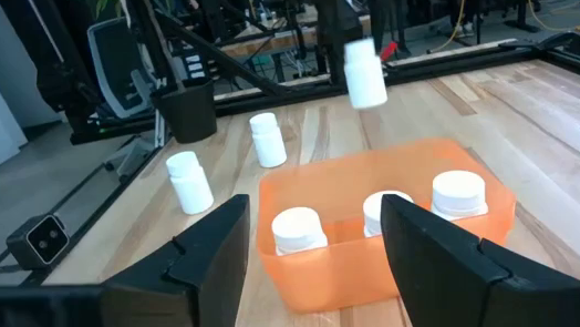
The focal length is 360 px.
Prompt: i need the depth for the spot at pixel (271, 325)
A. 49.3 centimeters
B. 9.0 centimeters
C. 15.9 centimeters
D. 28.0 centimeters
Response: D

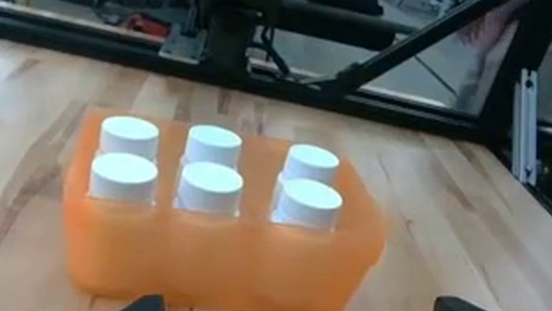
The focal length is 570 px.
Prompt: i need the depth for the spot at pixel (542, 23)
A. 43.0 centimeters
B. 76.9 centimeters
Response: B

